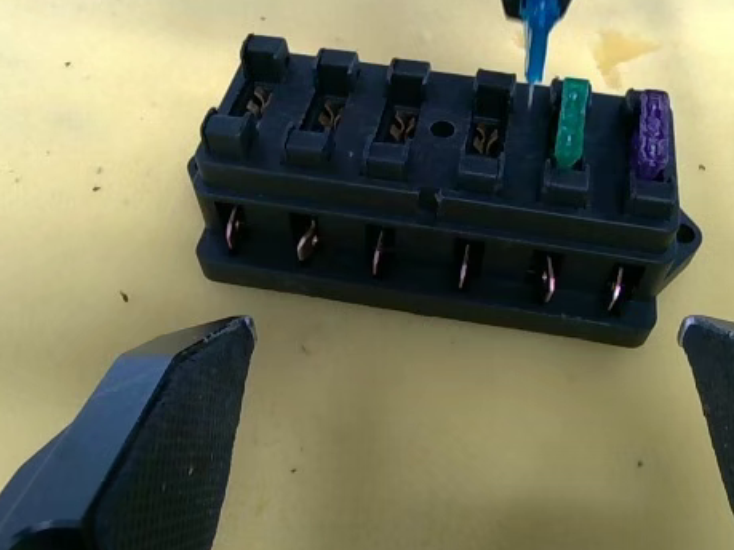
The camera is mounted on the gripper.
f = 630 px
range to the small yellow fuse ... not visible
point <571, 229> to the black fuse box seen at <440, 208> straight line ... 2.4 cm
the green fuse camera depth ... 11.6 cm
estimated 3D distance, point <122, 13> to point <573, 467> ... 18.1 cm
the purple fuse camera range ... 11.6 cm
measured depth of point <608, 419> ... 11.4 cm
